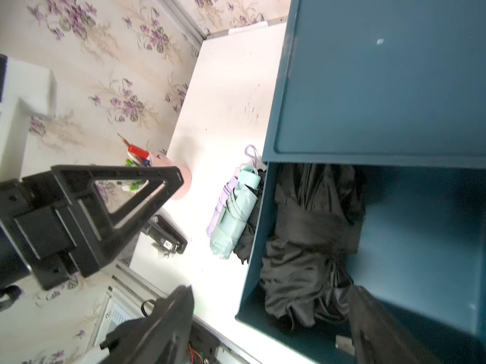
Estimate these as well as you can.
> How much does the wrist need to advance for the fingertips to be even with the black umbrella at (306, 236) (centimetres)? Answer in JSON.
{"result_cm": 7.9}
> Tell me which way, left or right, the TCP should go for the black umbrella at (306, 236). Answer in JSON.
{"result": "right"}
